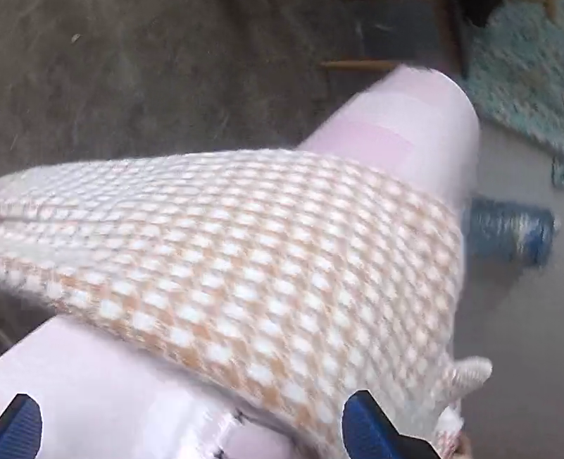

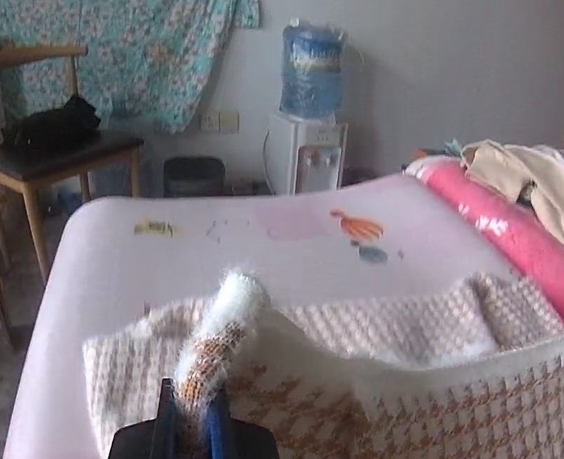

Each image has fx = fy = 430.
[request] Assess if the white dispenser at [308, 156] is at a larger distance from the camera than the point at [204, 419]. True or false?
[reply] true
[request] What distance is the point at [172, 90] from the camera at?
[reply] ~168.9 centimetres
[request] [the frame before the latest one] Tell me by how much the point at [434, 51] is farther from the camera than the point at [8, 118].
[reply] ~97.7 centimetres
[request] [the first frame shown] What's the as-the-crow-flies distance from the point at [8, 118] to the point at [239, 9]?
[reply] ~54.4 centimetres
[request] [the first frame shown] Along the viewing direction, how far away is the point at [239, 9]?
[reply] ~80.8 centimetres
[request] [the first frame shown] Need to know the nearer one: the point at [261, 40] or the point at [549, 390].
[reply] the point at [261, 40]
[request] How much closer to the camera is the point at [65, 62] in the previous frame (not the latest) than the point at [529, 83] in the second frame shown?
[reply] 174.6 centimetres
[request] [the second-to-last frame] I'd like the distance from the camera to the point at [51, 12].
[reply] ~46.4 centimetres
